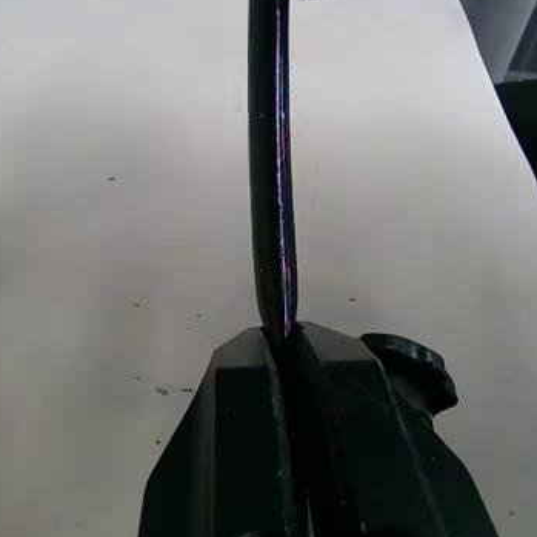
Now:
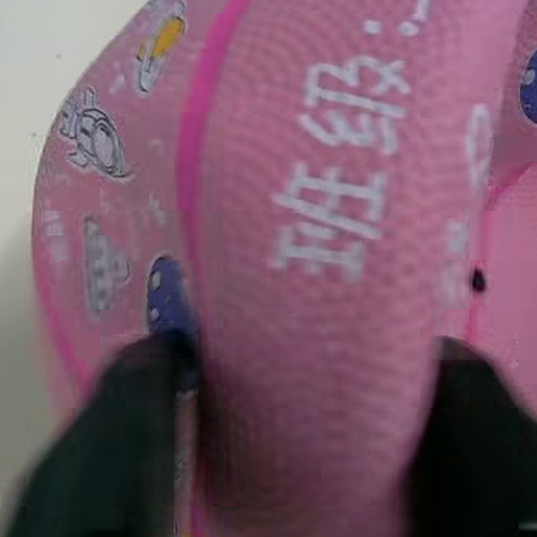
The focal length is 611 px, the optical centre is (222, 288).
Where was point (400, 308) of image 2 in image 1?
moved
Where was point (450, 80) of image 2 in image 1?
moved
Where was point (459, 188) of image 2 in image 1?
moved
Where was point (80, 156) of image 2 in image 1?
out of view
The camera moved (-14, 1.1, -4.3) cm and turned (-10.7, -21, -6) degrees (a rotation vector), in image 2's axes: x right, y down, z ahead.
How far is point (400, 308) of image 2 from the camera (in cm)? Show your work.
Match in image 1: it moved, so can't triangulate
Depth ≈ 6.3 cm
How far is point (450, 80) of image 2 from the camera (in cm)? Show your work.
Match in image 1: it moved, so can't triangulate
Depth ≈ 6.7 cm
